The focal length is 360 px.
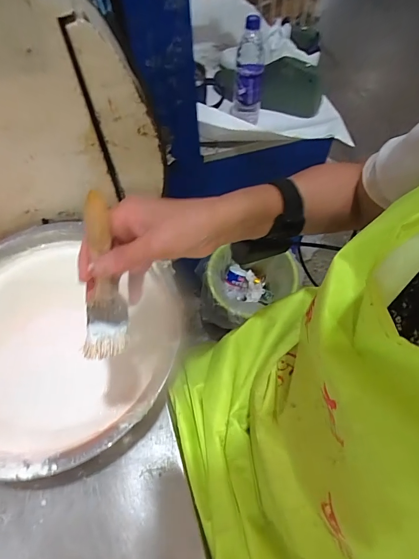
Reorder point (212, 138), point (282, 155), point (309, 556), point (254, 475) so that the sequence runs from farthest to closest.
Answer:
1. point (282, 155)
2. point (212, 138)
3. point (254, 475)
4. point (309, 556)

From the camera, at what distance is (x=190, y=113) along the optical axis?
746 millimetres

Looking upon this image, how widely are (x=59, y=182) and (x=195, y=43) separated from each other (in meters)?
0.751

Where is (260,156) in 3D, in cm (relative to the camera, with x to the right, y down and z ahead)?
(12.3, -29.7, 86.5)

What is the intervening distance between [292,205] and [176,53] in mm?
431

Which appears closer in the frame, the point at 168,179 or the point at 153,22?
the point at 153,22

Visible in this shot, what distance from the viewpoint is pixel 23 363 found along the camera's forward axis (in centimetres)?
48.4

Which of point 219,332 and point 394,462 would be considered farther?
point 219,332

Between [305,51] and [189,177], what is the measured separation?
0.462m

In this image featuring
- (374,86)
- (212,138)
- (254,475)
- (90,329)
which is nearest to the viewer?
(90,329)

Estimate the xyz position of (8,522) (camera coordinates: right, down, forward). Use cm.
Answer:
(-23.4, 28.2, 41.7)

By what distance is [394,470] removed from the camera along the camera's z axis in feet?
0.571

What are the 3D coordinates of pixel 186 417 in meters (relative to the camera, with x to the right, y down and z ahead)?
(-0.031, 0.182, 0.474)

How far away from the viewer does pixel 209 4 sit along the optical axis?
1.083 m

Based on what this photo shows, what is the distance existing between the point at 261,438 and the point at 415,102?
1.701m

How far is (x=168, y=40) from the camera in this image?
1.880 feet

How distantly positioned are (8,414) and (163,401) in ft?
0.626

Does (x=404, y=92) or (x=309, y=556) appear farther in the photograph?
(x=404, y=92)

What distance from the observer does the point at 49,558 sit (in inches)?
15.92

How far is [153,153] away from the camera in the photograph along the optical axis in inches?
20.23

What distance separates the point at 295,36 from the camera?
87.6 cm

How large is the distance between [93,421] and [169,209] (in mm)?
280

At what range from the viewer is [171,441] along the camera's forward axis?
18.33 inches
